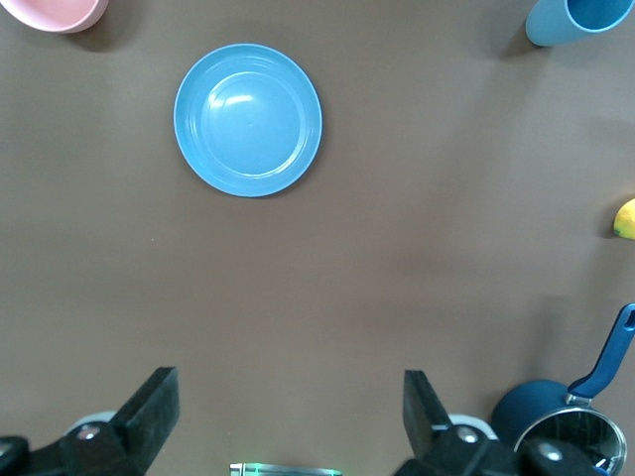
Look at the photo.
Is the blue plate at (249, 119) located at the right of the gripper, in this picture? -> Nope.
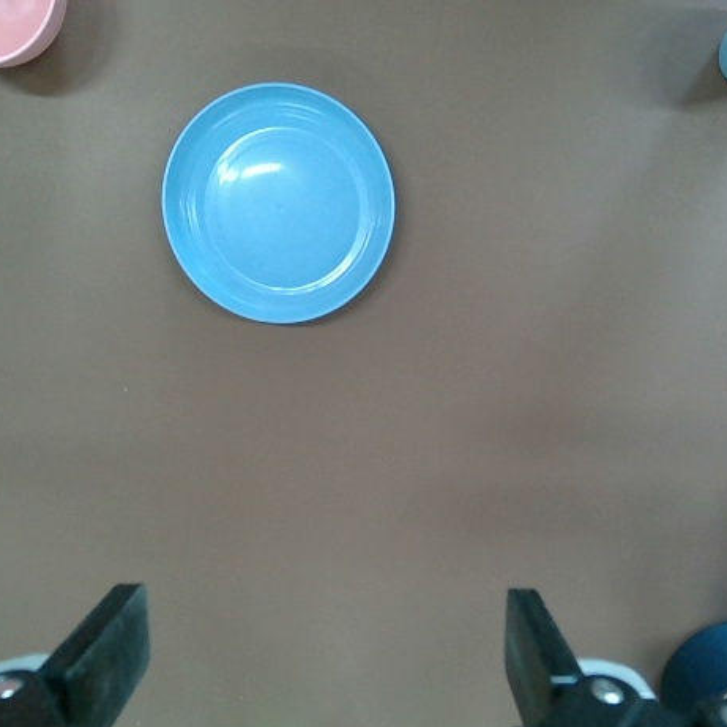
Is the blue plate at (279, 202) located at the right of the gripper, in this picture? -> Nope.
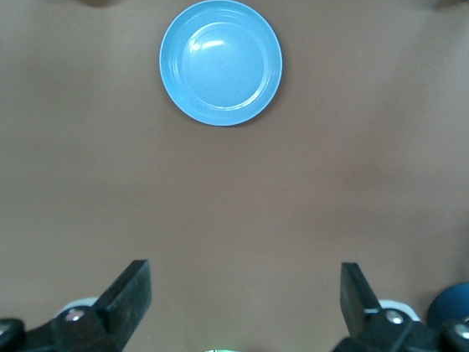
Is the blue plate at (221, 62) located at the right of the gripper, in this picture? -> Nope.
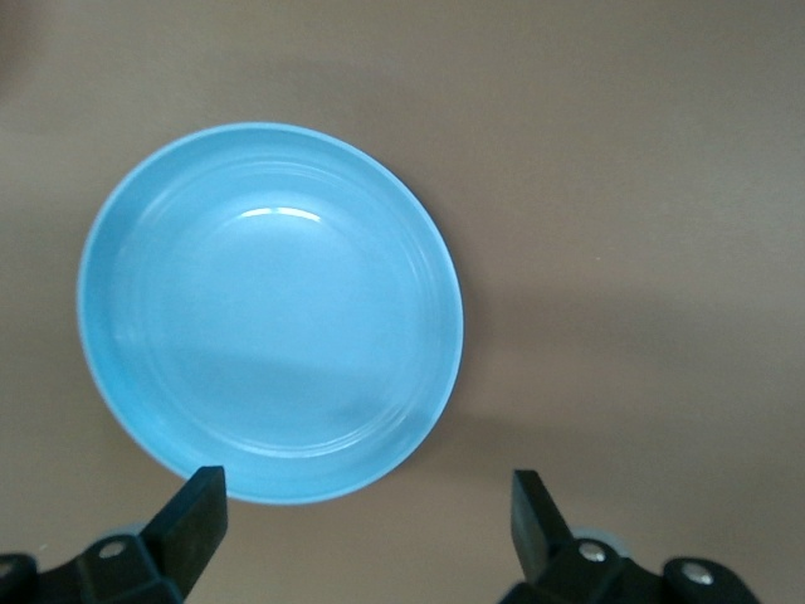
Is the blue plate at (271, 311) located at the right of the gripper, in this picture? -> Nope.
